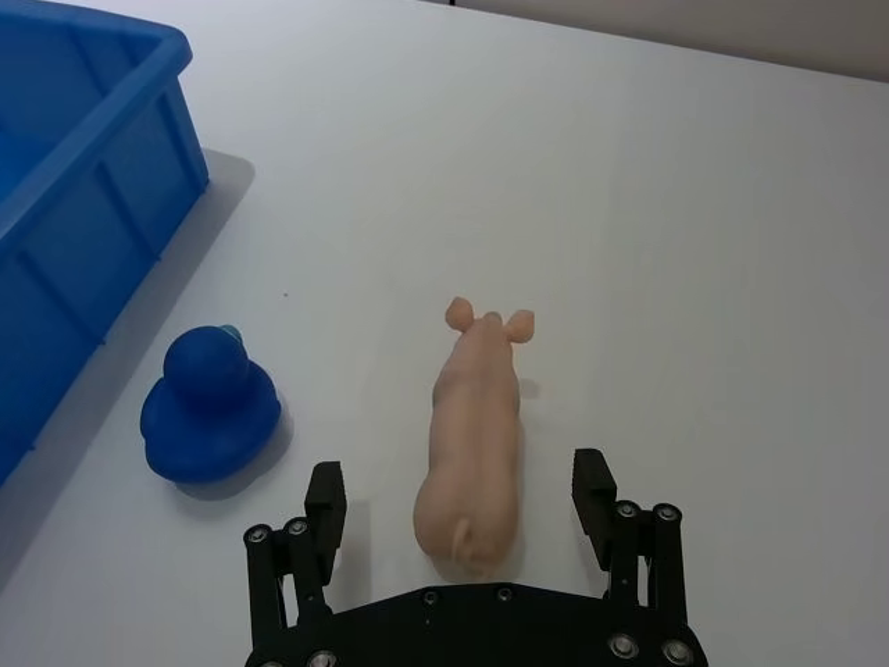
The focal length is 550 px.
**Question:** Edge to edge, how wide is the blue toy? Give it in cm. Reply in plain English.
**Answer:** I'd put it at 4.3cm.

